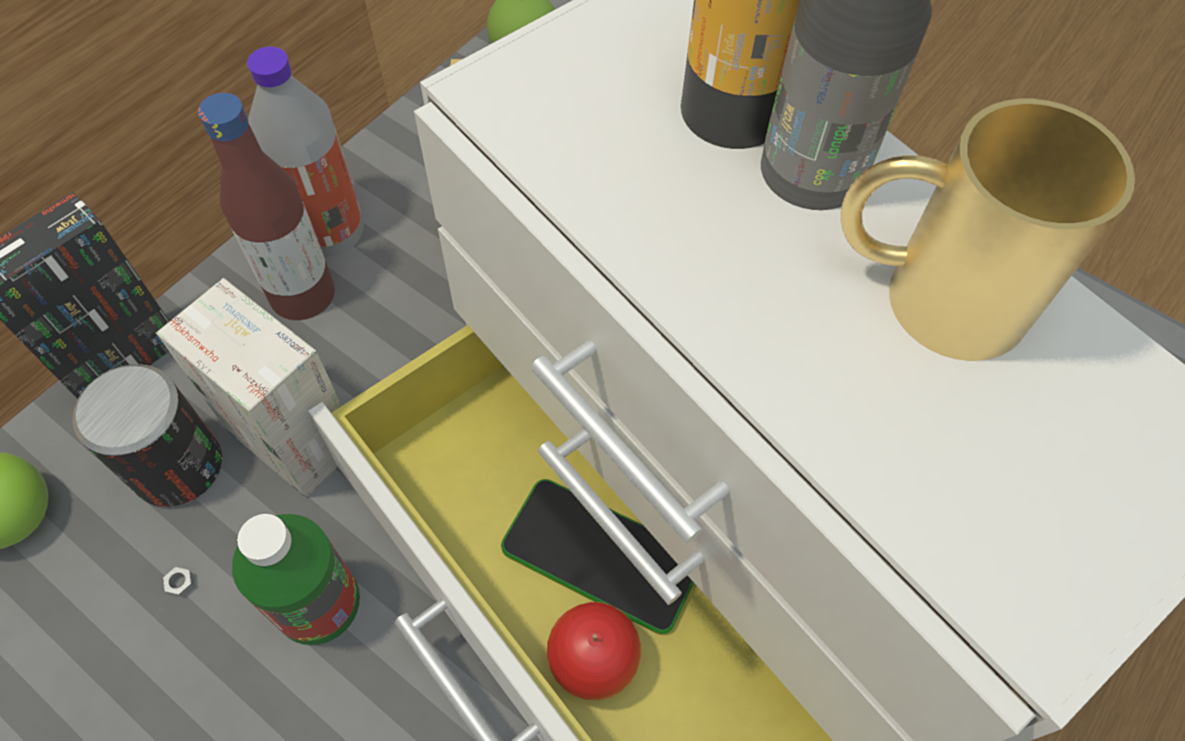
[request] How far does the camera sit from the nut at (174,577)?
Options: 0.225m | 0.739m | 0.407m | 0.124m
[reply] 0.739m
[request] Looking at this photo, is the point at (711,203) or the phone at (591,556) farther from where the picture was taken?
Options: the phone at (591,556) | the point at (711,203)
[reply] the phone at (591,556)
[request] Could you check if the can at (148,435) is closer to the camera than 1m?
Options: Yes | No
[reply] Yes
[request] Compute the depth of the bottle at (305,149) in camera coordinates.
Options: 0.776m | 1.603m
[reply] 0.776m
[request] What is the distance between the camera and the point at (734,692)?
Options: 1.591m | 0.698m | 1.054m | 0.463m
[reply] 0.698m
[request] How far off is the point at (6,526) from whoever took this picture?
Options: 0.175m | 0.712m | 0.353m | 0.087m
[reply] 0.712m
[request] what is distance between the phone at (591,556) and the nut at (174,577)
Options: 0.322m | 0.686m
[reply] 0.322m
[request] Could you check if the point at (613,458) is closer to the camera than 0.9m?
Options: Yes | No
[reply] Yes
